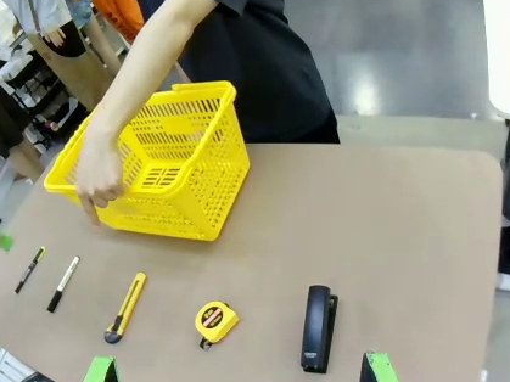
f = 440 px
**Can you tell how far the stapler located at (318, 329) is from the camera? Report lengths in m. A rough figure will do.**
approx. 0.57 meters

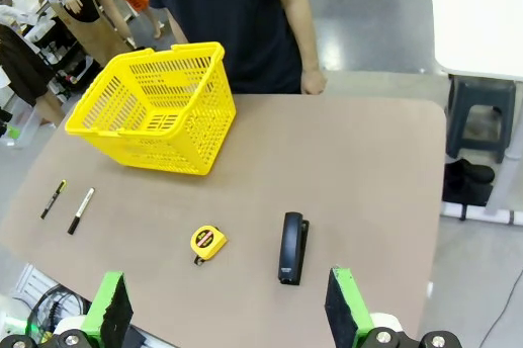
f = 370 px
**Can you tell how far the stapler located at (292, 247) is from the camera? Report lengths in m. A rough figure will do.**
approx. 0.57 meters

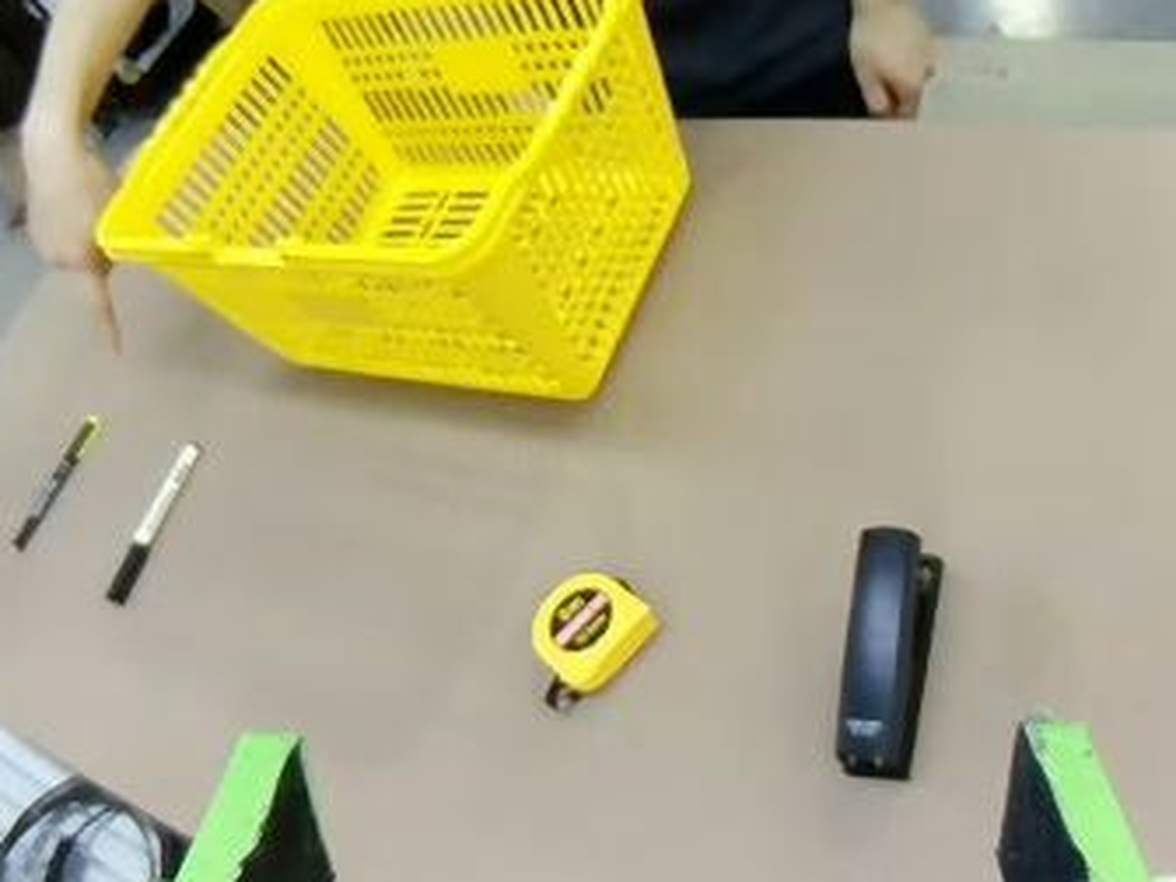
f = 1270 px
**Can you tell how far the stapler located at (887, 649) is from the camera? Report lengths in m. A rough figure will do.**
approx. 0.57 meters

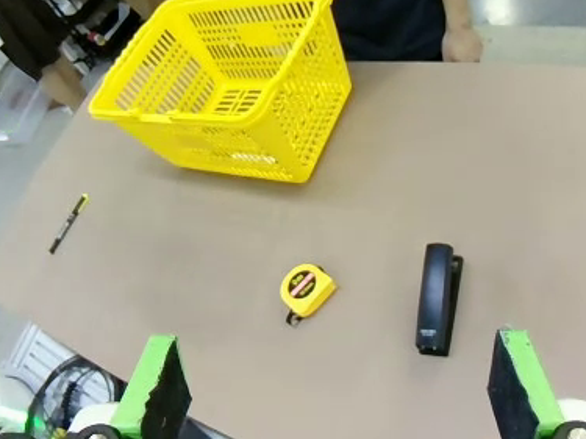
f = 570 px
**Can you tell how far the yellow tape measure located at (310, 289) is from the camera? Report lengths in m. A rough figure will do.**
approx. 0.68 meters

